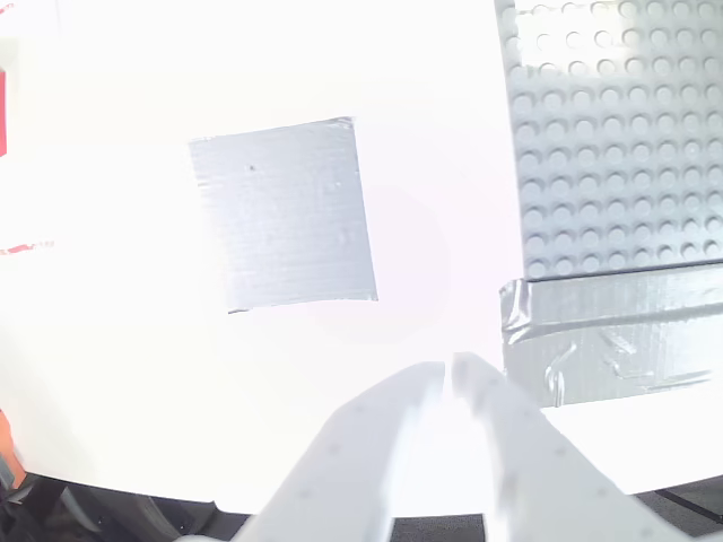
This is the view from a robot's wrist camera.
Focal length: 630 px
Q: Next: the spot at pixel (86,348) or the spot at pixel (498,300), which is closer to the camera?
A: spot at pixel (498,300)
Q: Looking at this photo, what's the depth of the spot at pixel (285,189) (cm)? Round it. Digits only.
A: 18
Q: Tell me how far into the scene the spot at pixel (142,333) sits, measured from the camera. Give it in cm. Round it. Digits only.
A: 21
Q: In this image, which is closer: the spot at pixel (121,508) or the spot at pixel (563,202)?
A: spot at pixel (563,202)
Q: How far does the spot at pixel (428,480) lie from the point of view of this shot (cm)? Round it. Digits only.
A: 22
Q: Work out how far the spot at pixel (86,348) is from the spot at pixel (428,480). Give it in cm. Round it. Digits only.
A: 14
